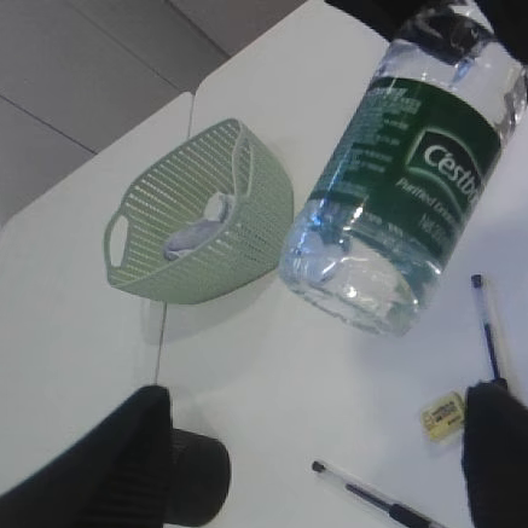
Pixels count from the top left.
Question: If a pan meant to centre the eraser seen at <441, 416> went the wrong way, which edge of the view would the eraser seen at <441, 416> drift toward, left or right?
Answer: right

Question: If the gripper visits the eraser seen at <441, 416> and then comes home, is the outward part of the trip rightward as seen from the wrist camera?
Answer: yes

